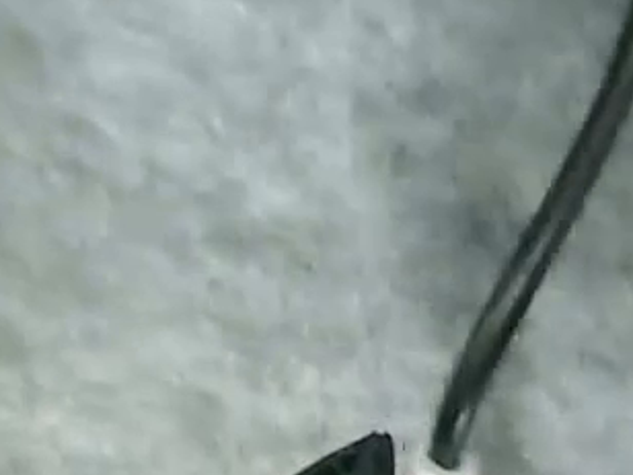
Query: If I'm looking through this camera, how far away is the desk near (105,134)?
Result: about 0.132 m
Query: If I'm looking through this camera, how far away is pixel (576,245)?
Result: about 0.127 m
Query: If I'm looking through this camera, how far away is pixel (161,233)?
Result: about 0.137 m
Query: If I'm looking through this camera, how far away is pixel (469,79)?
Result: about 0.120 m
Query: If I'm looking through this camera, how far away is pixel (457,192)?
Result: about 0.127 m
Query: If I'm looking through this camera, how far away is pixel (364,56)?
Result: about 0.122 m
